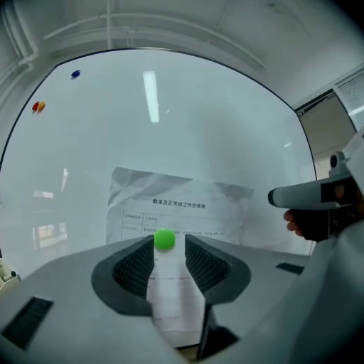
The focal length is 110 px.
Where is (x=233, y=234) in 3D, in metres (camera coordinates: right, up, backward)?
(0.090, -0.091, -0.168)

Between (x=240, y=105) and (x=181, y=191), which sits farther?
(x=240, y=105)

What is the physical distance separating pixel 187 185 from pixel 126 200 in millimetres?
89

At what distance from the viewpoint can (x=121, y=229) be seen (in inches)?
4.90

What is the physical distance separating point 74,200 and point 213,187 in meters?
0.214

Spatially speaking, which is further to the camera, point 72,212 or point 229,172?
point 229,172

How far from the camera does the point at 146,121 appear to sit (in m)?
0.156

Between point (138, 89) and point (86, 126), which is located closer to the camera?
point (86, 126)

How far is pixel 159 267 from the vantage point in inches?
5.16

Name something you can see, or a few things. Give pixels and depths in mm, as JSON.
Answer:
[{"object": "green magnet", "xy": [164, 239], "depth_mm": 136}, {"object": "paper", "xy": [176, 205], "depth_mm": 149}]

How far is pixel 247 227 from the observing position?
17.9 centimetres

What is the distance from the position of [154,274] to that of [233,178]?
20.1cm

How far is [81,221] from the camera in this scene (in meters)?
0.109

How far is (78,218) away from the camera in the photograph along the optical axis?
109 mm

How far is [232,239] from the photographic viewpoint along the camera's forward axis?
166mm

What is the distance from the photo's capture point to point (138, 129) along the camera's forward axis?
15.0cm

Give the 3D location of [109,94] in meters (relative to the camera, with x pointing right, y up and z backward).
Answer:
(-0.134, 0.172, -0.144)

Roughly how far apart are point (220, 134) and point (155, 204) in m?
0.169
